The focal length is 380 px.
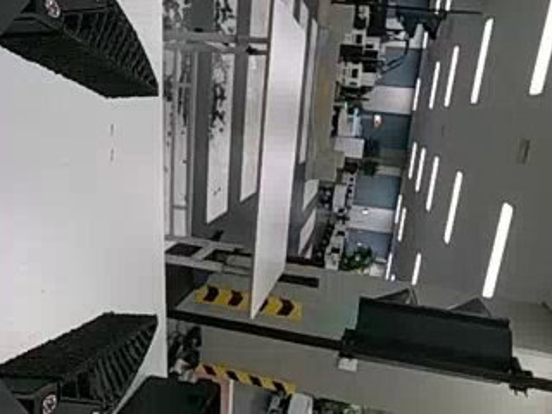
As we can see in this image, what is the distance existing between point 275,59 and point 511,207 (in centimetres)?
362.9

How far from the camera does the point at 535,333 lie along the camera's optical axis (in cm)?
246.7

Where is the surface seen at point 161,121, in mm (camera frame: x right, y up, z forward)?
(-201, 151, 671)

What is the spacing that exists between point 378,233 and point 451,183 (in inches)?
245.56

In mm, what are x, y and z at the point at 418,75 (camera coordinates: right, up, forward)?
(4554, 4225, 11655)

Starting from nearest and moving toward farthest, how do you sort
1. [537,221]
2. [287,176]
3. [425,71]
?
[287,176]
[537,221]
[425,71]

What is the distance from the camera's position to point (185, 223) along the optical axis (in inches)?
82.32

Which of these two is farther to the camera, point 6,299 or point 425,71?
point 425,71

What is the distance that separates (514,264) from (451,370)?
254.1 cm

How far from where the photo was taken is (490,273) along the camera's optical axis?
4.113 metres

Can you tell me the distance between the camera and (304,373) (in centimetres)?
270.7

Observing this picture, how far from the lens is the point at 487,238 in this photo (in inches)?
176.43

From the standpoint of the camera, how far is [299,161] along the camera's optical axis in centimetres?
608.2

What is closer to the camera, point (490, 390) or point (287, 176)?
point (287, 176)

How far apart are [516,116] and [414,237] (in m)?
5.582

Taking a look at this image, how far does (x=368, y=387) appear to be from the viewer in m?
2.604

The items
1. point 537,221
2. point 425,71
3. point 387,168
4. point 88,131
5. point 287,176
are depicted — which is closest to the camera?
point 88,131

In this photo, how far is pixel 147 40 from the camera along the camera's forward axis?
1.966ft

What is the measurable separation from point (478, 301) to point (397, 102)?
11.142 m

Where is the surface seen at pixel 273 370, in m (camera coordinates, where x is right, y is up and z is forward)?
(-0.015, -1.203, 2.759)

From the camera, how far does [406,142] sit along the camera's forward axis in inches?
486.96

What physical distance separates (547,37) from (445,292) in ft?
8.781

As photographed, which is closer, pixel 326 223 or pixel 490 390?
pixel 490 390
